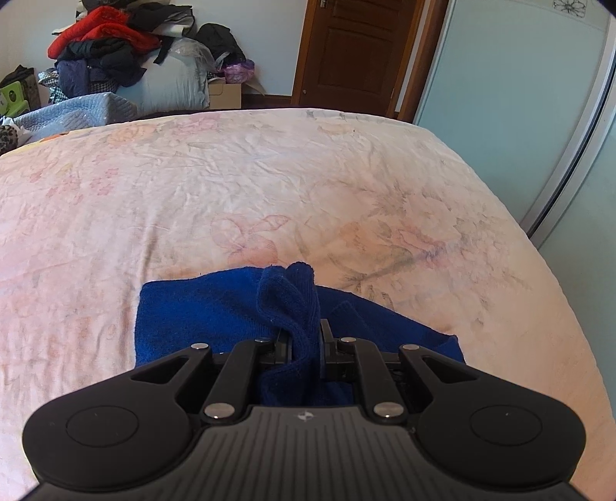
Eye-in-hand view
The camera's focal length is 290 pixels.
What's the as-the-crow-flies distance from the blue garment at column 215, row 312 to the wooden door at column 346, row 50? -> 2.325 m
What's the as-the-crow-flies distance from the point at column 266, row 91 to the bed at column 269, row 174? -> 2.030 m
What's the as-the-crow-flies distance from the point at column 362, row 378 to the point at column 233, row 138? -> 0.435 m
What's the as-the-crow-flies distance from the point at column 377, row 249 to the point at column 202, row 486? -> 0.287 m
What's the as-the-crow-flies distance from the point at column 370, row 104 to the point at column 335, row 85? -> 0.371 m
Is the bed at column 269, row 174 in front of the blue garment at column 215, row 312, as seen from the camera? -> No
